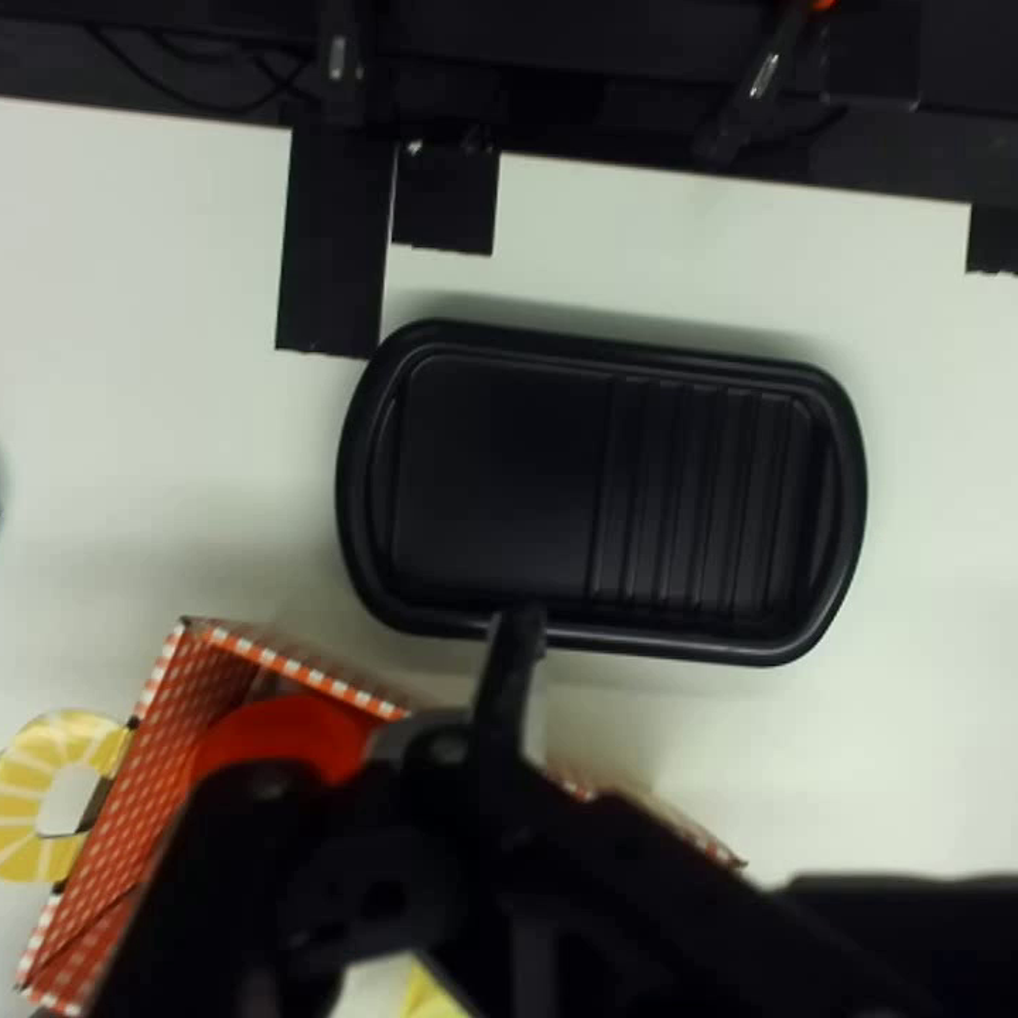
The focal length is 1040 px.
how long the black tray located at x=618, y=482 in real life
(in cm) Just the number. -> 25.4
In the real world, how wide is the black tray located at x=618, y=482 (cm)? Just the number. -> 14.9
